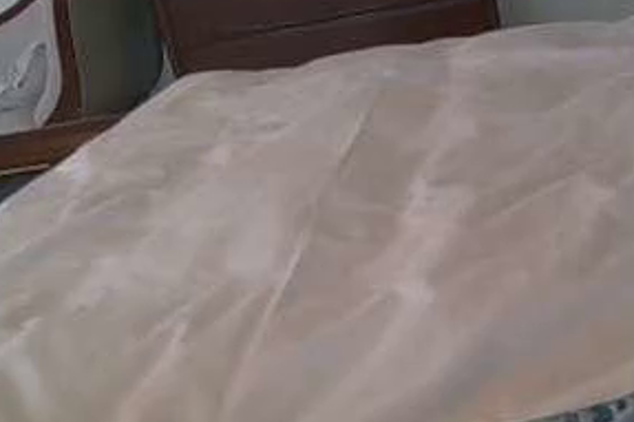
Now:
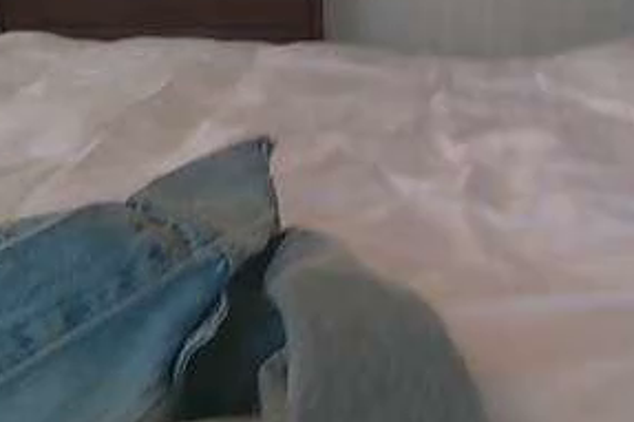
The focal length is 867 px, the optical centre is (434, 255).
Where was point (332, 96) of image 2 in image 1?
[555, 106]
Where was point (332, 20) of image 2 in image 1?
out of view
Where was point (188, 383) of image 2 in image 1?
out of view
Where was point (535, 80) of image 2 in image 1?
out of view
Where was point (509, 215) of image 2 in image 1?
out of view
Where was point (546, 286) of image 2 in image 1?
out of view
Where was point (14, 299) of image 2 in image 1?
out of view
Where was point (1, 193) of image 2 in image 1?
[205, 357]
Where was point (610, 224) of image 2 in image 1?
out of view
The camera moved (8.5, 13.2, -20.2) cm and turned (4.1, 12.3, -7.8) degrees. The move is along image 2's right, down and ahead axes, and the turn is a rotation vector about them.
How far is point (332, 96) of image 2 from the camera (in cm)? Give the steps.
Same point in image 1: (555, 106)
Lens distortion: small
With the camera's turn undone = (555, 106) rotated by (-4.1, -12.3, 7.8) degrees = (383, 175)
Parallax in y = 175 - 96 = 79 px
Pixels from centre = 175 - 255 = -80 px
Depth = (focal length × move down - pixels from centre × move ahead) / parallax = (867 × 13.2 - (-80) × (-20.2)) / 79 = (11444.4 - 1616) / 79 = 9828.4 / 79 = 124.4 cm
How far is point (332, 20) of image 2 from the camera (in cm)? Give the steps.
Same point in image 1: out of view, so can't triangulate
Depth by eye ≈ 353.1 cm
